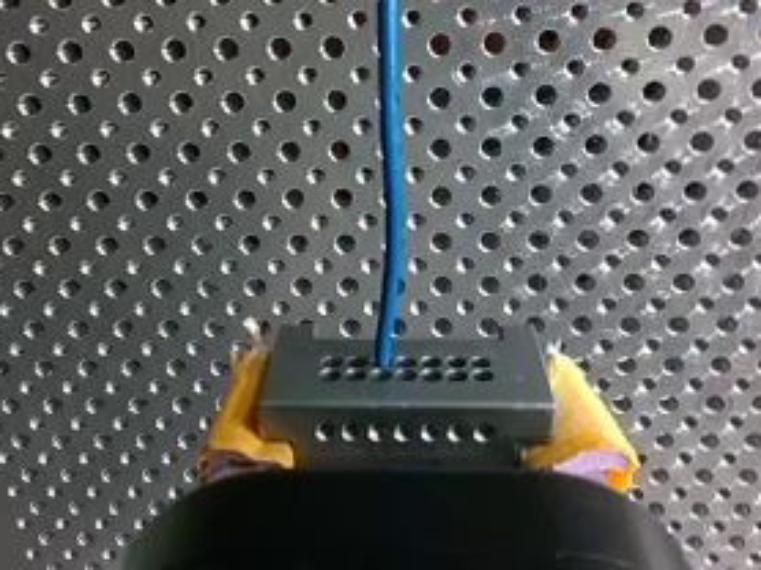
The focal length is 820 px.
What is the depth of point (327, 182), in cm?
33.3
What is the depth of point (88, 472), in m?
0.400
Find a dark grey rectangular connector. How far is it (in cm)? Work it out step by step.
Location: (450, 409)
Endpoints: (264, 395), (551, 395)
Size in the image = 551 - 264 = 287 px
Physical size ≈ 4.0 cm
Depth = focal length × physical size / size in the image = 820 × 4.0 / 287 = 11.4 cm
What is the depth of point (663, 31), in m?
0.307
